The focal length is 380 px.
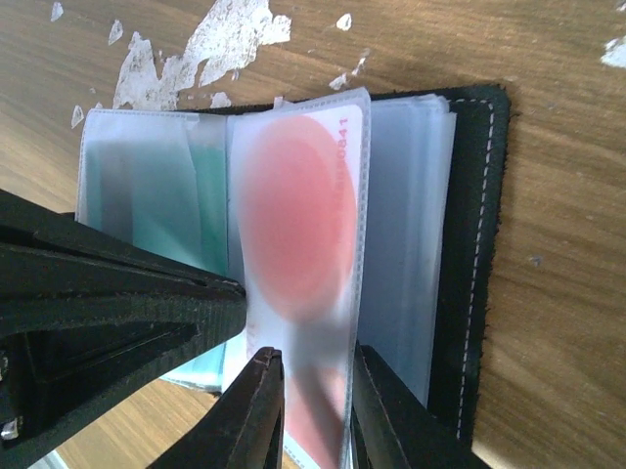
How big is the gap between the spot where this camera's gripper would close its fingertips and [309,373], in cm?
1.0

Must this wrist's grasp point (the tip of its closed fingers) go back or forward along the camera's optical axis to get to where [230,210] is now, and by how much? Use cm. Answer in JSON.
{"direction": "forward", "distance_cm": 3.3}

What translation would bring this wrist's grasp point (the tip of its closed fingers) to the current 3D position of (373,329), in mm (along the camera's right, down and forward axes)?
(15, -8, 5)

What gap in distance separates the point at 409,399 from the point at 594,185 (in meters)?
0.059

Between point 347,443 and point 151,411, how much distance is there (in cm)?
11.6

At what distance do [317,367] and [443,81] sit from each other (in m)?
0.080

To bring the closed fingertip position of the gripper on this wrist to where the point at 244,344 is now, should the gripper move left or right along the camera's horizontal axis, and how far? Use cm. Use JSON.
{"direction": "left", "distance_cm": 2.4}

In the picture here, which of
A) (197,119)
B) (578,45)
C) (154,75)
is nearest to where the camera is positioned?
(578,45)

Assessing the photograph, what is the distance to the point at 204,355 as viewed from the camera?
136 millimetres

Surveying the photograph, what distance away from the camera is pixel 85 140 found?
0.136 m

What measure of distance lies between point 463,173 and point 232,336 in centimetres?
8.4

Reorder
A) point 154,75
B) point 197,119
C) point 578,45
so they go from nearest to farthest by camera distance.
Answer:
point 578,45, point 197,119, point 154,75

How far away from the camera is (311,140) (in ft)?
0.318

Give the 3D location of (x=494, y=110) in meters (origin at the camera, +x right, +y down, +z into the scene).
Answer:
(0.040, -0.028, 0.084)

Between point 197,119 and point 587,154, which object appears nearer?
point 587,154

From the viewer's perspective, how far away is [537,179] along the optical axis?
0.278 ft

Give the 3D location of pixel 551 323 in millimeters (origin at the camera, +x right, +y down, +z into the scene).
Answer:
(54, 20, 86)

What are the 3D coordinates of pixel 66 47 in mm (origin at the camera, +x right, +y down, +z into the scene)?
(-119, -91, 182)

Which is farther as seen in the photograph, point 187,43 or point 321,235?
point 187,43

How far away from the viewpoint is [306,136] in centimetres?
9.8

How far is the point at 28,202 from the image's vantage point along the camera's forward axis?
0.100 m

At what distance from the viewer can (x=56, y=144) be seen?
195mm

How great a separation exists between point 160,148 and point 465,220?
98mm

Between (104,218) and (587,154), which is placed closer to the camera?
(587,154)

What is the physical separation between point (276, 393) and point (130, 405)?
13.0 centimetres

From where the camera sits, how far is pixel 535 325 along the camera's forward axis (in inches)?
3.45

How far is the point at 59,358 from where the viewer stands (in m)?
0.114
